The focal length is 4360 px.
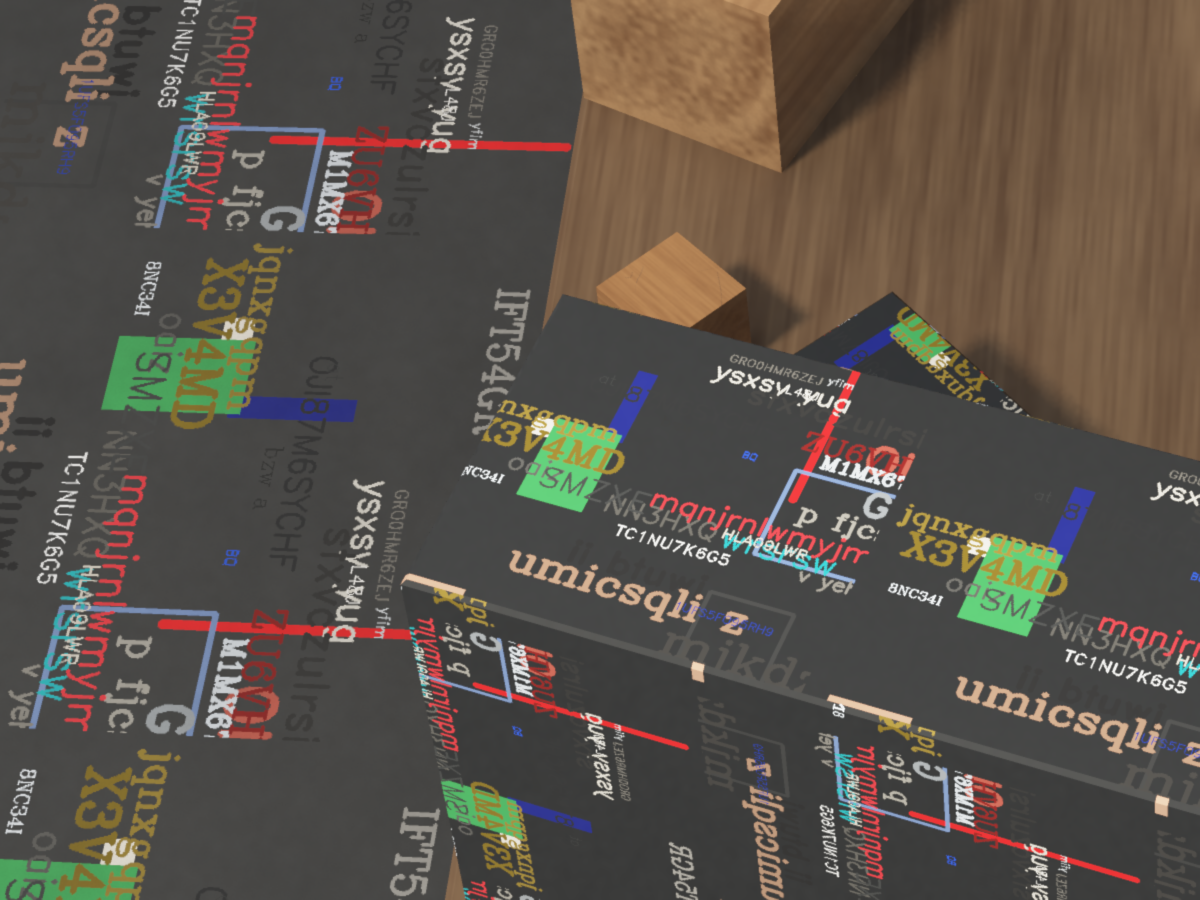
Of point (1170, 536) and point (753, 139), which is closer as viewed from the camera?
point (1170, 536)

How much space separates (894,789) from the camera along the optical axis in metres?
0.677

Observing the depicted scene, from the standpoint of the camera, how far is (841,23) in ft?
3.400

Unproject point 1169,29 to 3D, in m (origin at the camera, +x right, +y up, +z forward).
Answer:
(0.138, 0.102, 1.056)

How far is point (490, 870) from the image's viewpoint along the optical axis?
0.748 meters

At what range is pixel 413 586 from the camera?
689 mm

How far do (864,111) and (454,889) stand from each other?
0.238 metres

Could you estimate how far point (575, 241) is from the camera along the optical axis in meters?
1.030

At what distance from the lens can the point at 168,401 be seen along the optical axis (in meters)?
2.109

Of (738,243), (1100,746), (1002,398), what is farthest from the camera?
(738,243)

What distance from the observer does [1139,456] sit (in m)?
0.692

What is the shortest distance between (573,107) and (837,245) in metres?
1.197

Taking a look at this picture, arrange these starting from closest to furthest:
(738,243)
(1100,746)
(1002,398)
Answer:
(1100,746), (1002,398), (738,243)

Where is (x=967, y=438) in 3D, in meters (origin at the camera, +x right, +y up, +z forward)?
(0.059, 0.002, 0.697)

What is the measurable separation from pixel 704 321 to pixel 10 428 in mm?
1169

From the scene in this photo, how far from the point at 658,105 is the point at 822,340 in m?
0.114

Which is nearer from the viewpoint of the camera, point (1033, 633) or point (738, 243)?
point (1033, 633)

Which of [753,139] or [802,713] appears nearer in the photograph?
[802,713]

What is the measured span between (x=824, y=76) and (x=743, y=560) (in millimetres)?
370

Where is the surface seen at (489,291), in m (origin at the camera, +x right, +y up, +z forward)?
(-0.054, 0.078, 2.135)

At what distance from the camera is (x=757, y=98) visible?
1.022m

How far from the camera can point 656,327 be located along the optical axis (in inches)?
28.28

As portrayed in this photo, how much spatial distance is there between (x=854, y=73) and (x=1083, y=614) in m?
0.399
